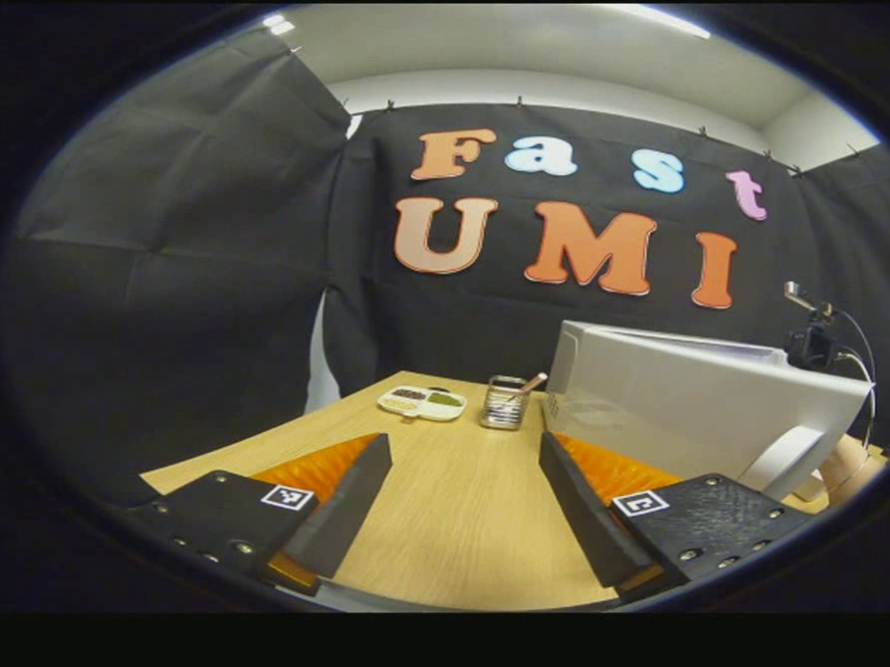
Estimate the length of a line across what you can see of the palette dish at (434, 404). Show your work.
Actual size ≈ 17.5 cm
Edge pixels: (380, 397), (465, 408)
Apparent size = √((465 − 380)² + (408 − 397)²) = 86 px
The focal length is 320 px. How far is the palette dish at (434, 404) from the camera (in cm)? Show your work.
Distance = focal length × actual size / apparent size = 320 × 17.5 / 86 = 65.1 cm
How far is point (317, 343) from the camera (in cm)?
108.8
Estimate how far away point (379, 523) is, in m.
0.242
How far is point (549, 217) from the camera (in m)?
0.857
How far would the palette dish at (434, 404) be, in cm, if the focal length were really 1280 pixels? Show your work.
Distance = focal length × actual size / apparent size = 1280 × 17.5 / 86 = 260.5 cm
